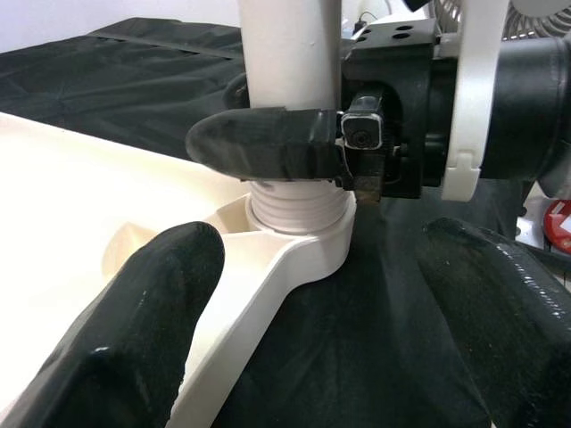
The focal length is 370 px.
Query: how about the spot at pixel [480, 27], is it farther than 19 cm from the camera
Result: Nope.
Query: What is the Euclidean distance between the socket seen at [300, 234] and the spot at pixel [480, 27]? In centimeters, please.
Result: 11.0 cm.
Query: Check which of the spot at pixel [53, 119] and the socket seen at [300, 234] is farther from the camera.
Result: The spot at pixel [53, 119].
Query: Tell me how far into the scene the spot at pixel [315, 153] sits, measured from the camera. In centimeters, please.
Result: 11.1 cm.
